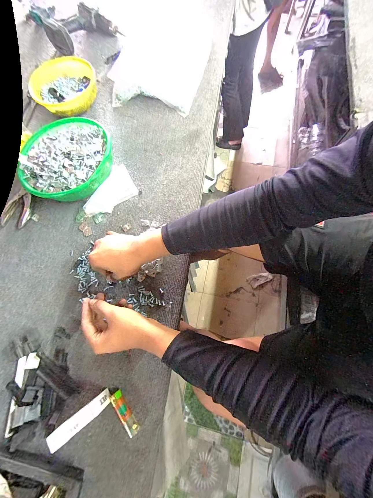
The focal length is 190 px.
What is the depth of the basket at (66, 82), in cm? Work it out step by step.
Opposite edges: (27, 87), (97, 87)
Actual size ≈ 20.7 cm
Size in pixels = 97 − 27 = 70 px
Depth = focal length × actual size ÷ size in pixels = 190 × 20.7 ÷ 70 = 56.2 cm
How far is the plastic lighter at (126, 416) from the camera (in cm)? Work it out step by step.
Opposite edges: (113, 391), (136, 434)
Actual size ≈ 9.3 cm
Size in pixels = √((136 − 113)² + (434 − 391)²) = 49 px
Depth = focal length × actual size ÷ size in pixels = 190 × 9.3 ÷ 49 = 36.1 cm
